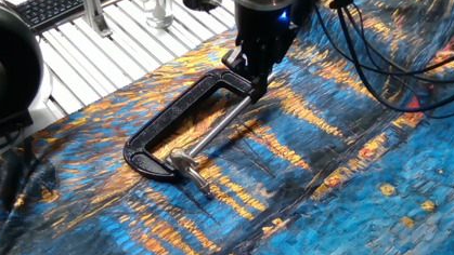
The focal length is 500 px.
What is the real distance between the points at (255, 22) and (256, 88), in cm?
13.8
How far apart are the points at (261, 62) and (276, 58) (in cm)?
4.2
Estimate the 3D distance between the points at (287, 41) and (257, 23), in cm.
10.1
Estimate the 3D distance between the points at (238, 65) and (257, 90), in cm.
8.6
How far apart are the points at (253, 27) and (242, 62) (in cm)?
5.8
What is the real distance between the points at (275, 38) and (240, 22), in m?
0.062
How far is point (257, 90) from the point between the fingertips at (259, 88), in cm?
1.6
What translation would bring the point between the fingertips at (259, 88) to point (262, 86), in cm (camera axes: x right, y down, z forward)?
0.4, 0.2, -1.8
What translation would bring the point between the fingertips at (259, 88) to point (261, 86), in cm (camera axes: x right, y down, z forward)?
0.3, 0.2, -2.0
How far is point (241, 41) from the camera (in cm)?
67.0
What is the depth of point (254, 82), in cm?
74.9
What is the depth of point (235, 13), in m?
0.648
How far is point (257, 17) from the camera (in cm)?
62.3
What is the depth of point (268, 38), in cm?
68.4
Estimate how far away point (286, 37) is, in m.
0.720
